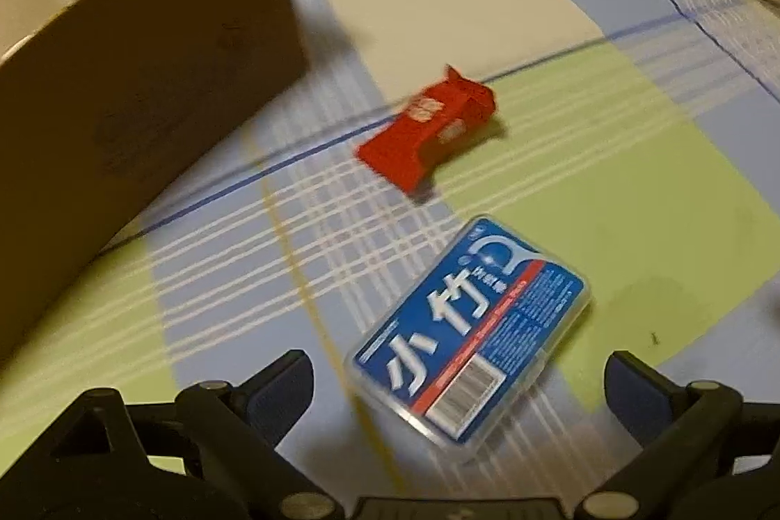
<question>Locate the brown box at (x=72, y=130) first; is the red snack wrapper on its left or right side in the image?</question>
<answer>Right</answer>
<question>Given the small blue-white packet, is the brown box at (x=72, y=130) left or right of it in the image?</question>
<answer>Left</answer>
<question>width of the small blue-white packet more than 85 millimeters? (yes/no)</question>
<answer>No</answer>
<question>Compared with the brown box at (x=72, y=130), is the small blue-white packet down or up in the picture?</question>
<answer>Down</answer>
